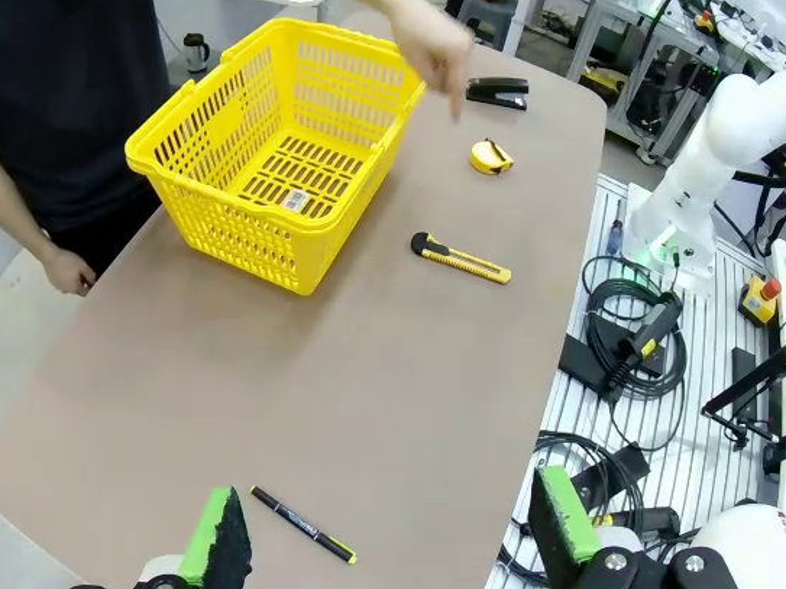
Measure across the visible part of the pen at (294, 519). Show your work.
Real span ≈ 13.4 cm
Endpoints: (250, 489), (355, 560)
Span in the image = √((355 - 250)² + (560 - 489)²) = 127 px
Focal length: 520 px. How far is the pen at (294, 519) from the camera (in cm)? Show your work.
Distance = focal length · real span / span in the image = 520 · 13.4 / 127 = 54.9 cm
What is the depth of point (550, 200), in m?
0.79
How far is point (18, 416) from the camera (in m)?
0.55
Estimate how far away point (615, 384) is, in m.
0.76
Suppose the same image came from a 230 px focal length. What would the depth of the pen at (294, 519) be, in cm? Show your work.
Distance = focal length · real span / span in the image = 230 · 13.4 / 127 = 24.3 cm
